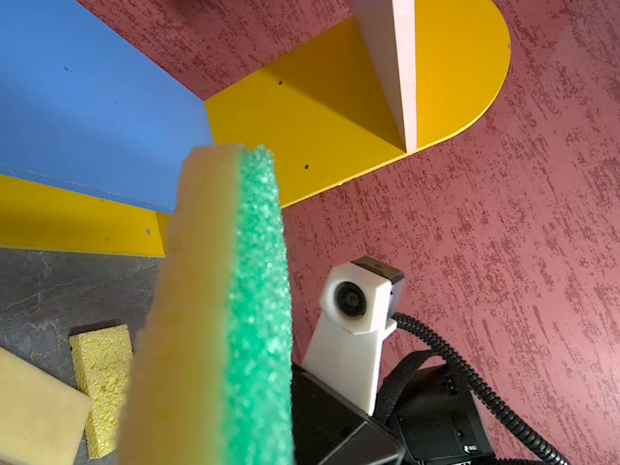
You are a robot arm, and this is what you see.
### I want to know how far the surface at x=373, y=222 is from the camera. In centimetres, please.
The camera is 85.4 cm from the surface at x=373, y=222.

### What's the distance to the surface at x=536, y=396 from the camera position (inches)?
Around 29.8 in.

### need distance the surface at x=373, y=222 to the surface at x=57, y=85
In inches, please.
That's roughly 26.6 in.

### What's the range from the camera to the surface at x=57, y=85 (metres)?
Somewhere near 0.282 m.

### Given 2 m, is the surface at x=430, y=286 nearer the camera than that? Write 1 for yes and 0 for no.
1

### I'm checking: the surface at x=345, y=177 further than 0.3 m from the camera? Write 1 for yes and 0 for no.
1

